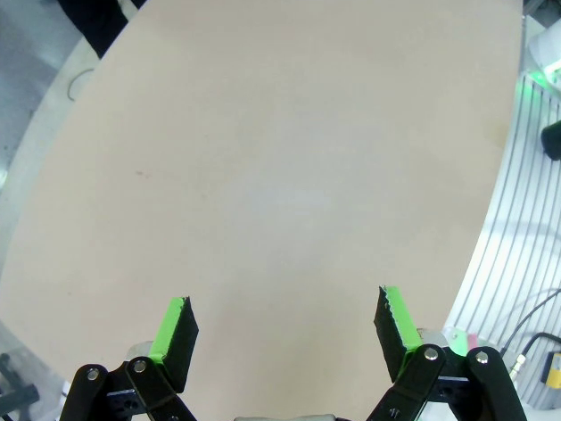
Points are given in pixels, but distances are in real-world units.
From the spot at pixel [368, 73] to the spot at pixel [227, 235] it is 287 mm.
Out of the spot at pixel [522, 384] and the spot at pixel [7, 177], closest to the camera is the spot at pixel [522, 384].
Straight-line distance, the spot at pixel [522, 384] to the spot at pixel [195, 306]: 669 mm.
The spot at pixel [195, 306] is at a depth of 370 mm.
